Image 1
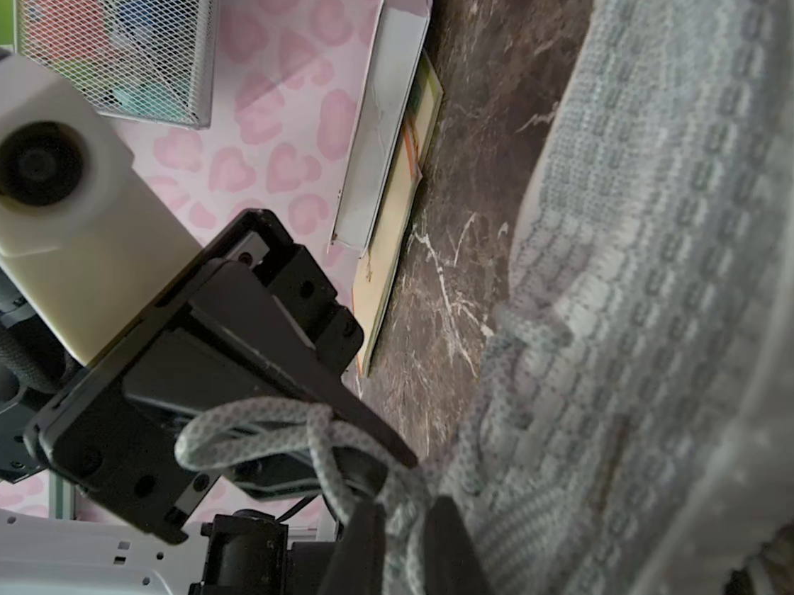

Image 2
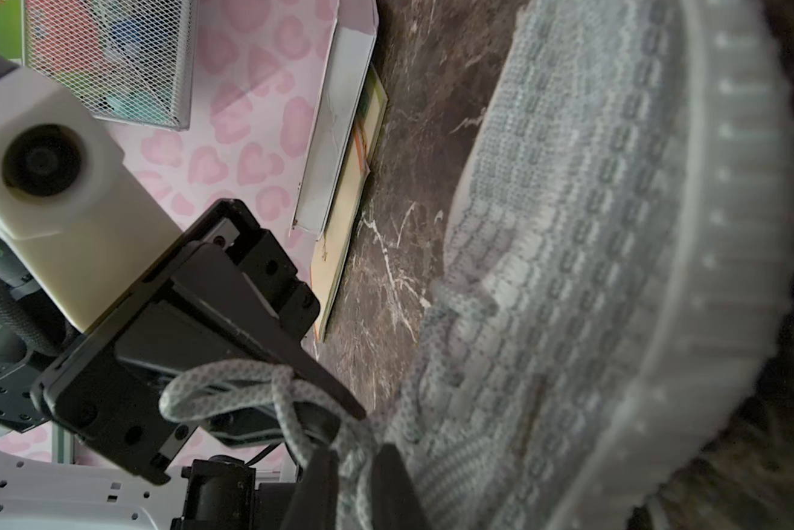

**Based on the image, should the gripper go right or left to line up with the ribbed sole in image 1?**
right

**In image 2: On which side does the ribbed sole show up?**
right

